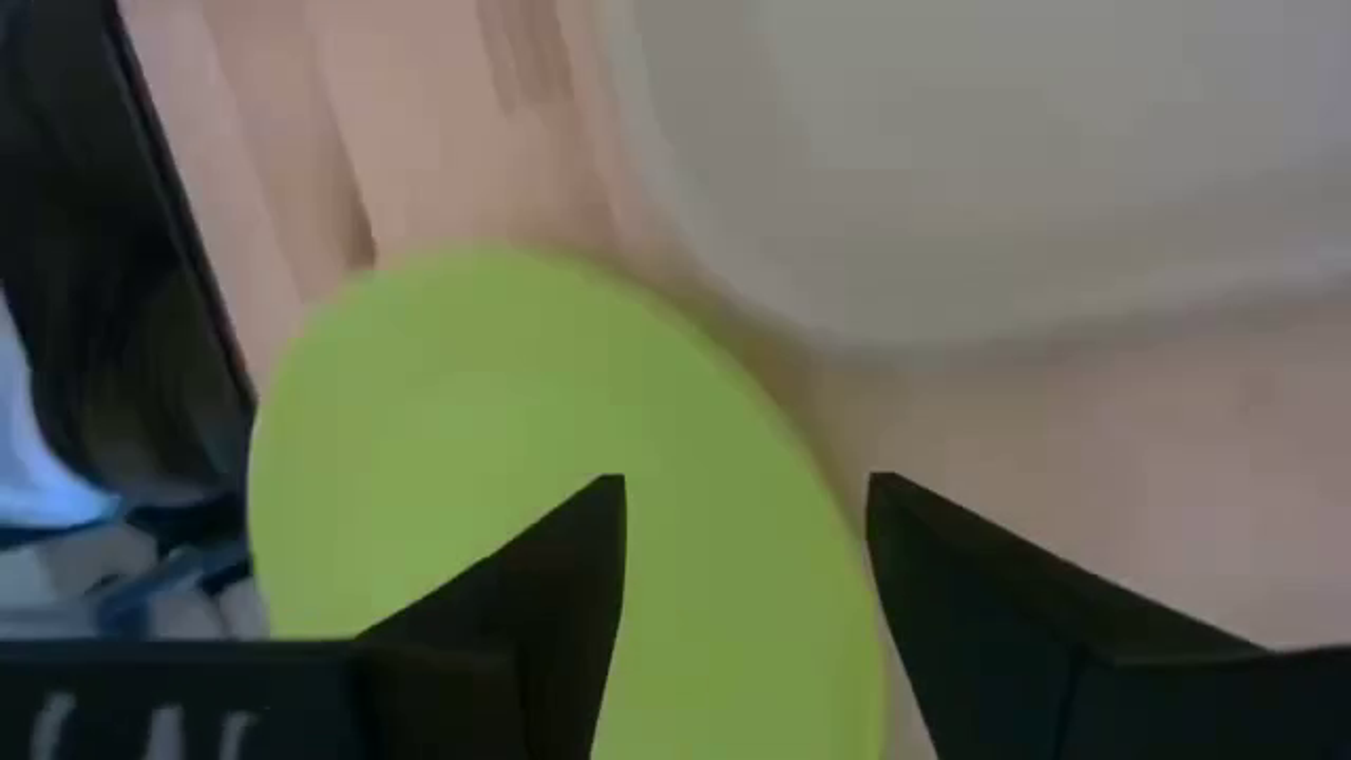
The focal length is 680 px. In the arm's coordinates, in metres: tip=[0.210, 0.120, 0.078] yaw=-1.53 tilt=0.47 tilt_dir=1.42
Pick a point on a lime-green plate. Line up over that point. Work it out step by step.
Lime-green plate: pixel (509, 446)
Where the gripper would land: (827, 410)
Error right in the image ≈ -0.091 m
Error up in the image ≈ -0.024 m
Image right, in the arm's axes = (cos(yaw), sin(yaw)) = (cos(-1.53), sin(-1.53)) = (0.041, -0.999)
Image up, in the arm's axes = (-sin(yaw), cos(yaw)) = (0.999, 0.041)
Move = error right × image right + error up × image up = -0.091 × (0.041, -0.999) + (-0.024) × (0.999, 0.041) = (-0.028, 0.090) m
Goal = tip + move = (0.210, 0.120) + (-0.028, 0.090) = (0.182, 0.210) m
Distance to move = √((-0.028)² + 0.090²) = 0.094 m
Lined up already (within 0.02 m)? 0.094 ≥ 0.02, so no
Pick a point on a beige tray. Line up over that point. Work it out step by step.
Beige tray: pixel (950, 169)
Where the gripper would land: (827, 410)
Error right in the image ≈ 0.020 m
Error up in the image ≈ 0.051 m
Image right, in the arm's axes = (cos(yaw), sin(yaw)) = (cos(-1.53), sin(-1.53)) = (0.041, -0.999)
Image up, in the arm's axes = (-sin(yaw), cos(yaw)) = (0.999, 0.041)
Move = error right × image right + error up × image up = 0.020 × (0.041, -0.999) + 0.051 × (0.999, 0.041) = (0.052, -0.018) m
Goal = tip + move = (0.210, 0.120) + (0.052, -0.018) = (0.262, 0.102) m
Distance to move = √(0.052² + (-0.018)²) = 0.055 m
Lined up already (within 0.02 m)? 0.055 ≥ 0.02, so no
